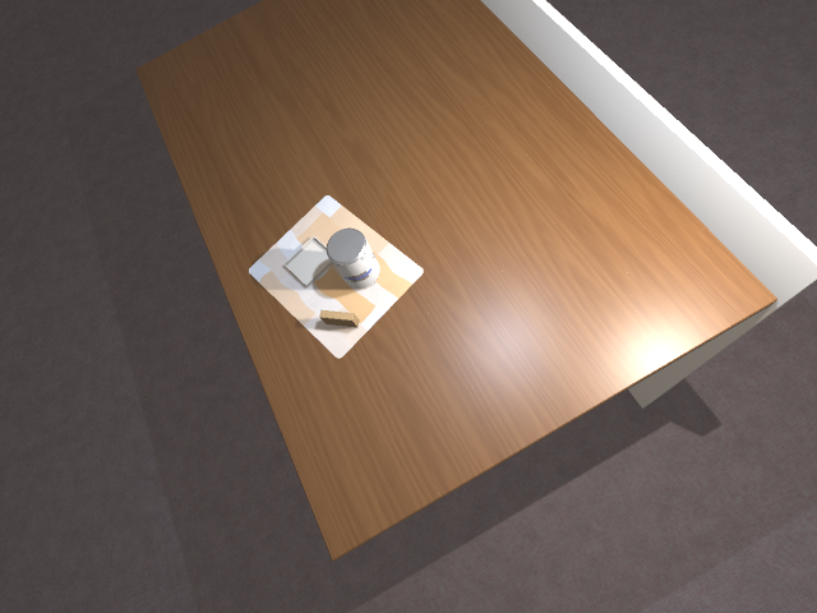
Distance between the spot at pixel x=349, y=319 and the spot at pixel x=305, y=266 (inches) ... 7.0
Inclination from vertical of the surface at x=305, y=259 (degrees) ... 89
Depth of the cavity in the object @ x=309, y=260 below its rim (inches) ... 0.3
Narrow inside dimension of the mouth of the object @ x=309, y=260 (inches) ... 2.7
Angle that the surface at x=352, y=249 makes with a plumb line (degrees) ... 89
